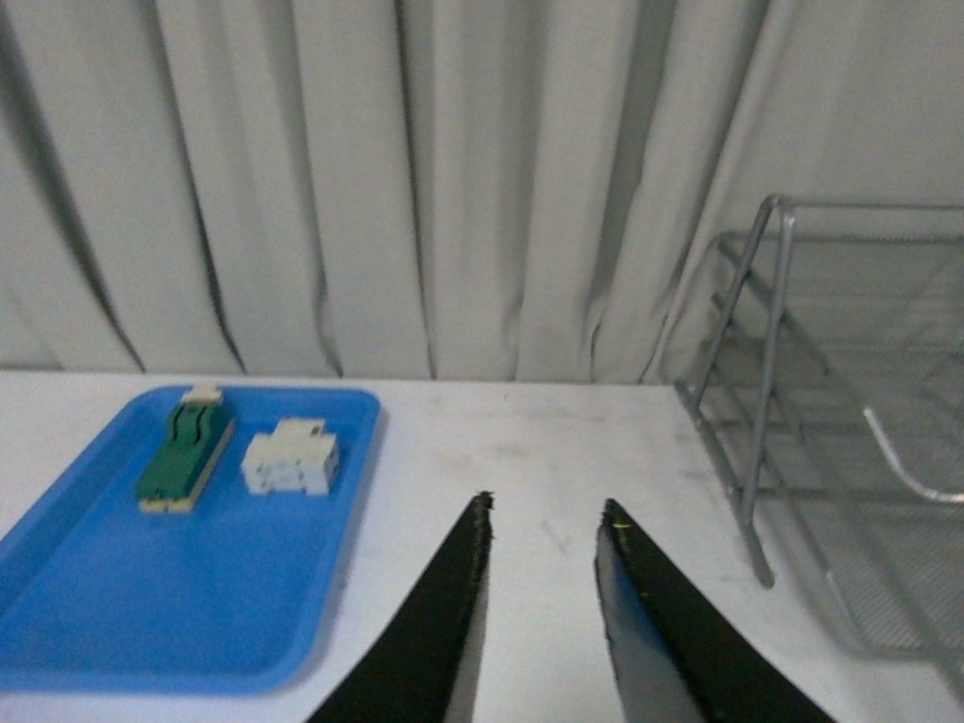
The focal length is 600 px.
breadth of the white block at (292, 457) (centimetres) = 8
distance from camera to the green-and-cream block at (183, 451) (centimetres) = 54
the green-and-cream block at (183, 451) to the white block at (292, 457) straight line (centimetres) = 11
